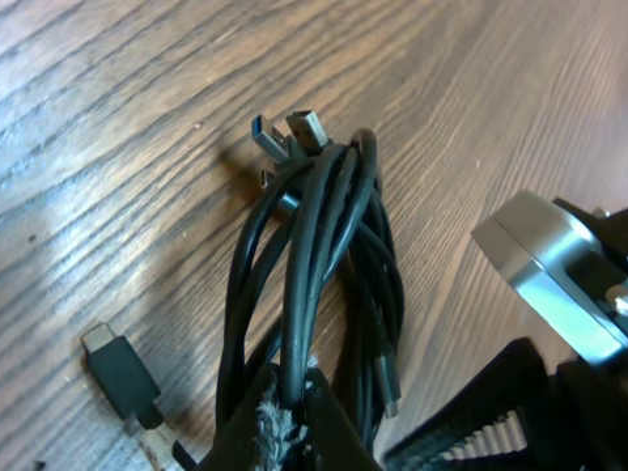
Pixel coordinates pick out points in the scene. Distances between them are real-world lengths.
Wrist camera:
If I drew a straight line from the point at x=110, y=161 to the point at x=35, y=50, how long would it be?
0.036 m.
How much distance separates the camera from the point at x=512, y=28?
0.309 m.
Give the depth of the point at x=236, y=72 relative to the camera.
0.158 m.
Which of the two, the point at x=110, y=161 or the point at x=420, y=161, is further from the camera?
The point at x=420, y=161.
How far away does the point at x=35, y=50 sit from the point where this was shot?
0.116 m.
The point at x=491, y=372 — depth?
0.171 m.
